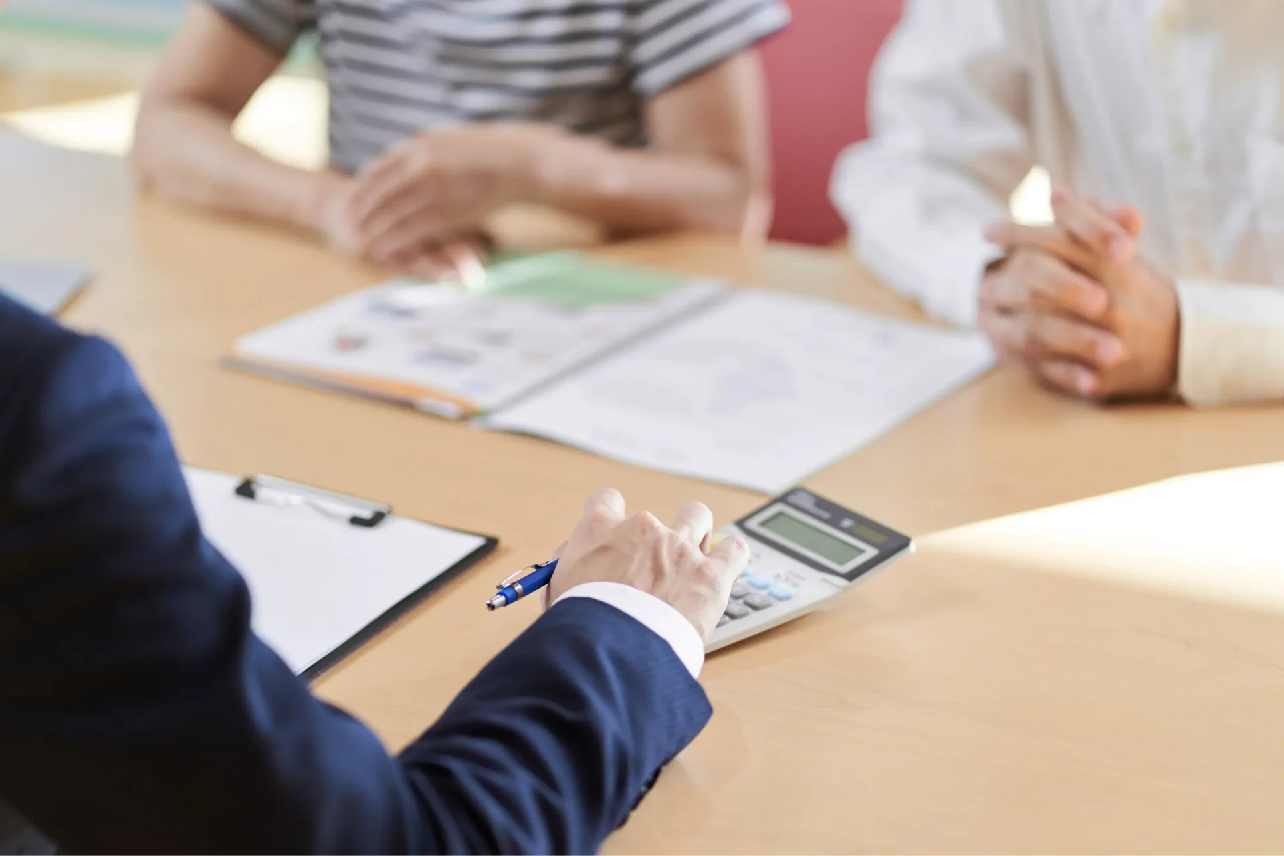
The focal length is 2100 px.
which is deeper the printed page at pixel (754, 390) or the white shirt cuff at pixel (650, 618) printed page
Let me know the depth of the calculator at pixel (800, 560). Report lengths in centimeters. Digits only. 94.2
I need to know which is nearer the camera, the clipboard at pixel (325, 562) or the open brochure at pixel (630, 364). clipboard
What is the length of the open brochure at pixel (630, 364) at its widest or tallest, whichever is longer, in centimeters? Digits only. 41.8
